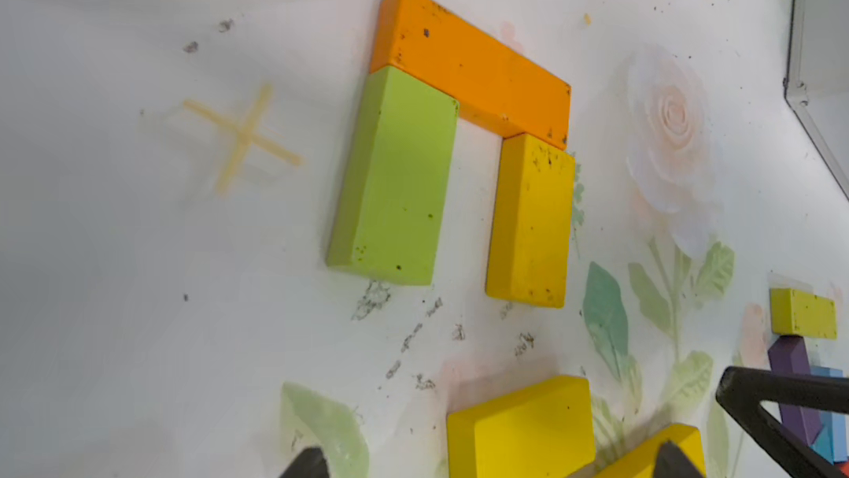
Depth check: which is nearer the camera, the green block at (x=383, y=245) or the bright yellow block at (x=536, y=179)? green block
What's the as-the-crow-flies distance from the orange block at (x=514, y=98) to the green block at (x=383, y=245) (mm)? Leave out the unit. 78
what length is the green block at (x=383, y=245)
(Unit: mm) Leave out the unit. 61
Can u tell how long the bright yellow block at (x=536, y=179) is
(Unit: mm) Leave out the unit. 59
